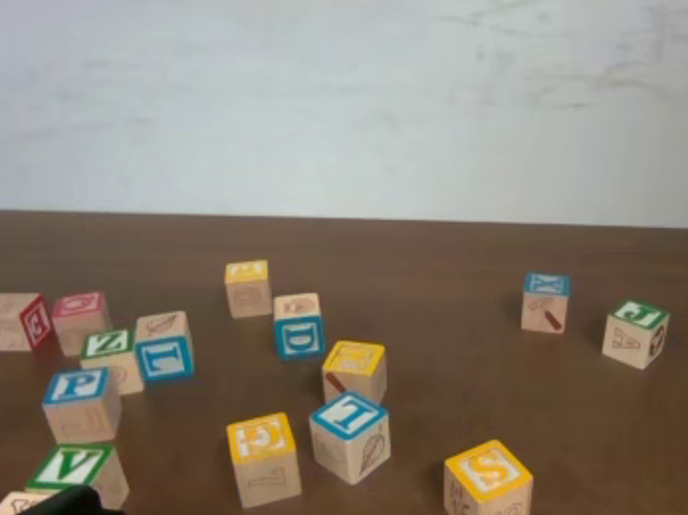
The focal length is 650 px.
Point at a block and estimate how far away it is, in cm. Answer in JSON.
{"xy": [486, 474], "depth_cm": 30.0}
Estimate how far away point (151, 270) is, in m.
0.55
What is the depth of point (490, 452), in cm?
31.2
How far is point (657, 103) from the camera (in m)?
0.58
